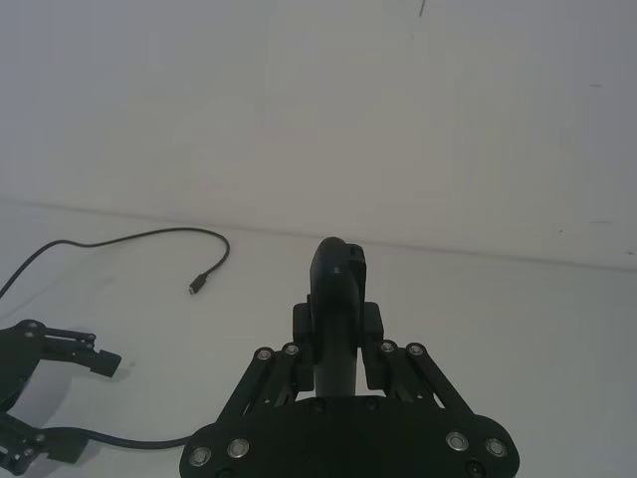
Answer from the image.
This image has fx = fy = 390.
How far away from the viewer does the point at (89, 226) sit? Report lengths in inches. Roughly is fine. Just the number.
26
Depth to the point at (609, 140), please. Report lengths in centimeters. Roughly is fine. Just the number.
52
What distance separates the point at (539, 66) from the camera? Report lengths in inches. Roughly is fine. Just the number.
19
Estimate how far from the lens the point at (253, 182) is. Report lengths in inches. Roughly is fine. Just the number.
26
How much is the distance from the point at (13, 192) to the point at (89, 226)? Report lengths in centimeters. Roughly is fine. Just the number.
23
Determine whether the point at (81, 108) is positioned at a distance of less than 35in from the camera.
Yep.
